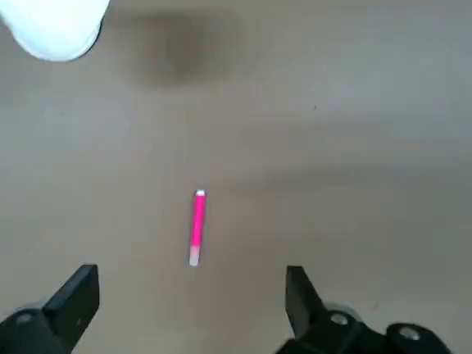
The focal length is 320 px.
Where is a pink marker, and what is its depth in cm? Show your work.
Pixel: (199, 203)
Edge pixels: (194, 266), (201, 189)
Span in pixels = sqrt((201 - 194)^2 + (266 - 189)^2) = 77 px
True span: about 13.7 cm
Distance = focal length * true span / span in pixels = 320 * 13.7 / 77 = 56.9 cm
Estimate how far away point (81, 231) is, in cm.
54.3
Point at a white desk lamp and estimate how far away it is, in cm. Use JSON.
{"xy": [52, 7], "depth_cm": 23.2}
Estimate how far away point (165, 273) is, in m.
0.562
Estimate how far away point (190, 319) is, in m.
0.576
